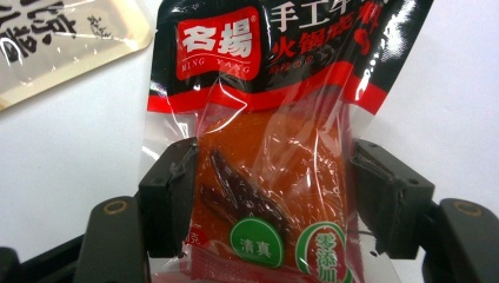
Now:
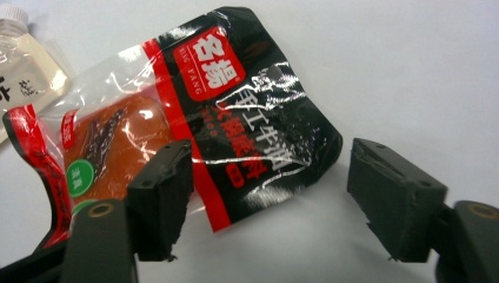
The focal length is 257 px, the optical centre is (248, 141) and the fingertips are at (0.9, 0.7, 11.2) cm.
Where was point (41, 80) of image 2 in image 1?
[118, 25]
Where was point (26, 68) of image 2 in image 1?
[98, 4]
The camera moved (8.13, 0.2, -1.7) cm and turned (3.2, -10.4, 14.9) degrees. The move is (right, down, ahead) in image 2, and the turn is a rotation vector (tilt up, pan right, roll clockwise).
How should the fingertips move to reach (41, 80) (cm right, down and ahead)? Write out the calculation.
In image 1: (118, 25)
Lens distortion: small
Without the rotation = (118, 25) rotated by (-3.2, 10.4, -14.9) degrees = (153, 78)
Parallax in x = 153 - 41 = 112 px
Pixels from centre = 153 - 248 = -95 px
Depth = (focal length * move right - pixels from centre * move ahead) / parallax = (257 * 8.13 - (-95) * (-1.7)) / 112 = (2089.41 - 161.5) / 112 = 1927.91 / 112 = 17.2 cm
Right of the camera = (x - centre x) * depth / focal length = (41 - 248) * 17.2 / 257 = -13.9 cm
Down from the camera = (y - centre y) * depth / focal length = (80 - 141) * 17.2 / 257 = -4.1 cm
From the fingertips = (right, down, depth) - fingertips = (-13.9, -4.1, 17.2) - (0.9, 0.7, 11.2) = (-14.8, -4.8, 6.0) cm
Between the fingers? no
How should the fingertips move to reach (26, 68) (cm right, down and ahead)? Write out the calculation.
In image 1: (98, 4)
Lens distortion: small
Without the rotation = (98, 4) rotated by (-3.2, 10.4, -14.9) degrees = (133, 65)
Parallax in x = 133 - 26 = 107 px
Pixels from centre = 133 - 248 = -115 px
Depth = (focal length * move right - pixels from centre * move ahead) / parallax = (257 * 8.13 - (-115) * (-1.7)) / 107 = (2089.41 - 195.5) / 107 = 1893.91 / 107 = 17.7 cm
Right of the camera ≈ -15.5 cm
Down from the camera ≈ -5.0 cm
From the fingertips = (right, down, depth) - fingertips = (-15.5, -5.0, 17.7) - (0.9, 0.7, 11.2) = (-16.4, -5.7, 6.5) cm
Between the fingers? no
